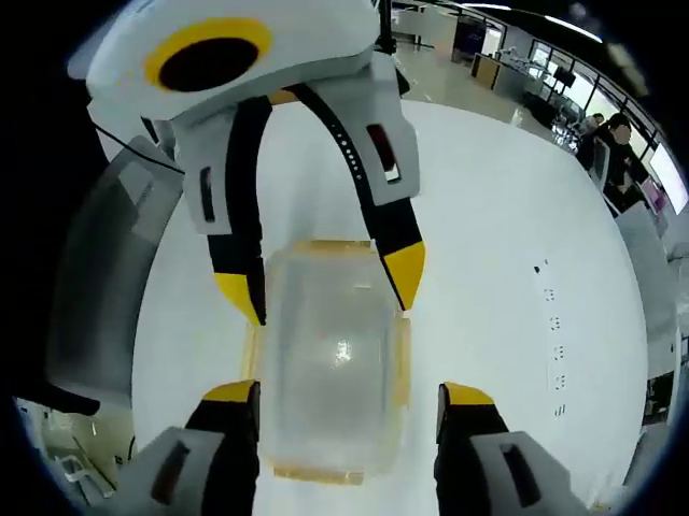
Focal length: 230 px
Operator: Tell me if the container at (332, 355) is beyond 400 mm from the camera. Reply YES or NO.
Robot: NO.
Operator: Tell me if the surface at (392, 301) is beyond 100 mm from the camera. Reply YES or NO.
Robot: YES.
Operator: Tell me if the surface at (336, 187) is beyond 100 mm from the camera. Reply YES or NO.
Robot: YES.
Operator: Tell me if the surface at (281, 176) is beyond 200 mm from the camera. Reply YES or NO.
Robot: YES.
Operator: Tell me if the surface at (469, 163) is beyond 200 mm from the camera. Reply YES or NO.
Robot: YES.
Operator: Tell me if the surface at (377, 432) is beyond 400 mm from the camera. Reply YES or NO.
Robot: NO.
